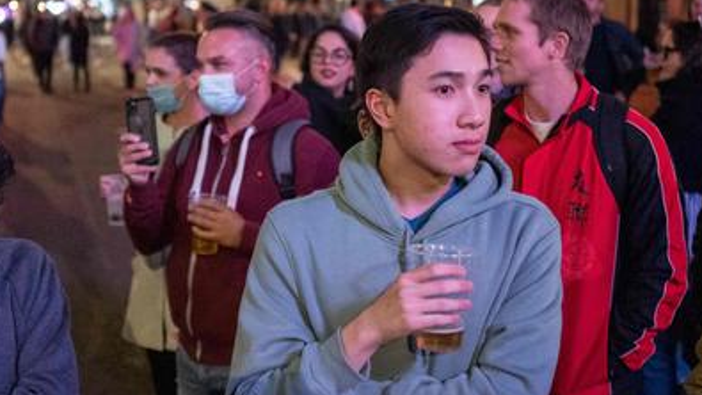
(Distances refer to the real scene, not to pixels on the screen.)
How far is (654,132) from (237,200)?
140 centimetres

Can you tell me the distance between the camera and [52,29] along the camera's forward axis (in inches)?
1148

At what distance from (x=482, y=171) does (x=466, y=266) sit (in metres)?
0.27

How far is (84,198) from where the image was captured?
45.3 ft

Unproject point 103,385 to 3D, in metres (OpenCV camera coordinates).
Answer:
(-1.45, 1.10, 7.17)

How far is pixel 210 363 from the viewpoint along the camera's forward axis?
4.19 m

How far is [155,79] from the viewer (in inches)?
215

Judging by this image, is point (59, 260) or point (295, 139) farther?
point (59, 260)

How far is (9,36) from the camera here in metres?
56.7

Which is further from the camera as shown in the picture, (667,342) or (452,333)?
(667,342)

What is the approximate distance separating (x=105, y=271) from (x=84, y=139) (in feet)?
31.9

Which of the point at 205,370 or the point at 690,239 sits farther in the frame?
the point at 690,239

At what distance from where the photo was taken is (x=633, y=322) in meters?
3.67

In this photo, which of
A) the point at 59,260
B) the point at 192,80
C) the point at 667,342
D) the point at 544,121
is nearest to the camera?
the point at 544,121

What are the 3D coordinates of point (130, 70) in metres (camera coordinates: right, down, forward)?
(-5.46, -3.15, 30.05)

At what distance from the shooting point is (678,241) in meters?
3.75

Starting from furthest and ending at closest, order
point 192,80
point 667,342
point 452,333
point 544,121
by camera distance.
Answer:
point 667,342 > point 192,80 > point 544,121 > point 452,333

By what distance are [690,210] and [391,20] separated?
4.62 metres

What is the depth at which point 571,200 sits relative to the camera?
3690mm

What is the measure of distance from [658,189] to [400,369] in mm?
1463

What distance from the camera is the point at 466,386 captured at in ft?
7.96

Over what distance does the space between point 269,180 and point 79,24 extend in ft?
86.6

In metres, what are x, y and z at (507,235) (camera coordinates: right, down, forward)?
(0.32, 0.08, 2.55)
